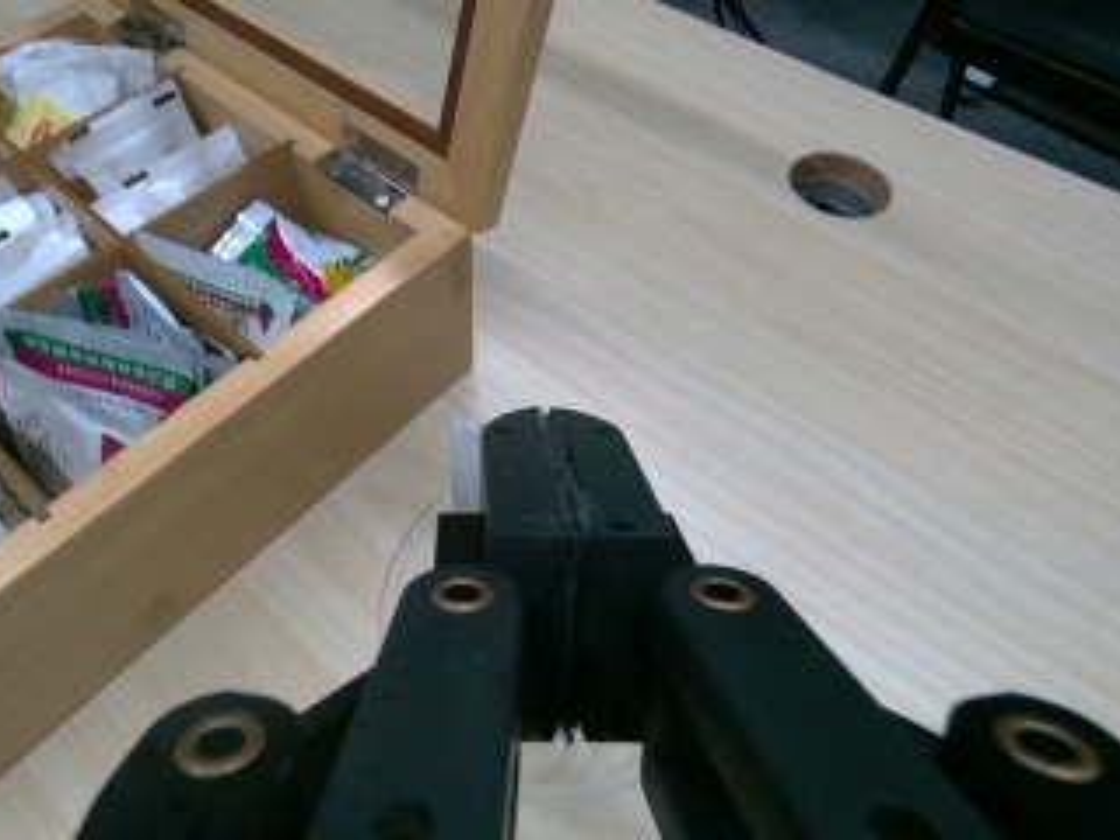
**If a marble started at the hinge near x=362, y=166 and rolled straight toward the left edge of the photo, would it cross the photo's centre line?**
no

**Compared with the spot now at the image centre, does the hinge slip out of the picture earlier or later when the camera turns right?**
earlier

